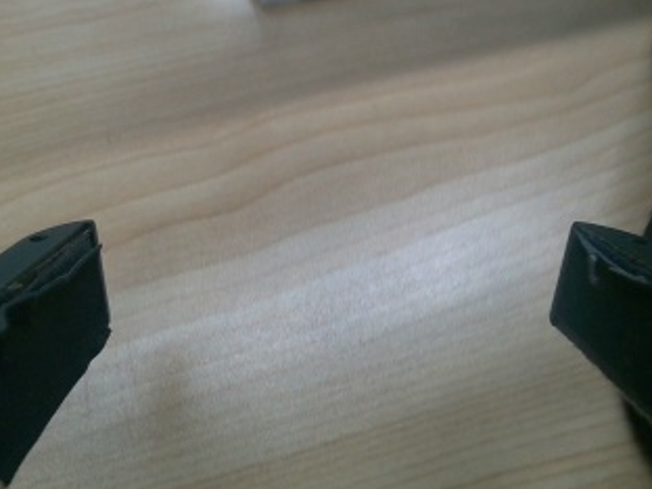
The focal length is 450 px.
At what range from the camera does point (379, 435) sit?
0.367ft

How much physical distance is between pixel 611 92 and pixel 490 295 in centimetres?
10.3

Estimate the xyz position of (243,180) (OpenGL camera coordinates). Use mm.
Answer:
(-27, 21, -144)

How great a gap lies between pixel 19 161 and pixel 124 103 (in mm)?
39

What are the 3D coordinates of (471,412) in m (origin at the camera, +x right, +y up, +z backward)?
(0.036, -0.042, -0.116)

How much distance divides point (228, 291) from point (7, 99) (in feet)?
0.360

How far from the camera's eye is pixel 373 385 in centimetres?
11.7

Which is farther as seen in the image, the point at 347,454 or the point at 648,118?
the point at 648,118

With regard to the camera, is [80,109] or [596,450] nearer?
[596,450]

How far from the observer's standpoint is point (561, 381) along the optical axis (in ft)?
0.399

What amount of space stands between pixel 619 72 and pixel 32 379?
0.704 ft

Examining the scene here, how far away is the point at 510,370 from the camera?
0.122 metres

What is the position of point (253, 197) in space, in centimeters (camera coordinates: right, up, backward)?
(-2.3, 1.5, -14.1)

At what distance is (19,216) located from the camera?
0.132m

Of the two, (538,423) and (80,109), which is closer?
(538,423)

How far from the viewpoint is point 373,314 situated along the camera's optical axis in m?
0.126

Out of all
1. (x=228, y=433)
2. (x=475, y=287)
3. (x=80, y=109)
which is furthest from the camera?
(x=80, y=109)

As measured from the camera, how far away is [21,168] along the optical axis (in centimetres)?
14.0

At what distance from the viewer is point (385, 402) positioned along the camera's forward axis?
0.116 meters

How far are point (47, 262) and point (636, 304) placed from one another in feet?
0.301

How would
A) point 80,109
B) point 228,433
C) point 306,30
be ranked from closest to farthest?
point 228,433
point 80,109
point 306,30

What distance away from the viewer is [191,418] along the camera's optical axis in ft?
0.361

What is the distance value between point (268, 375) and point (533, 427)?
68 mm
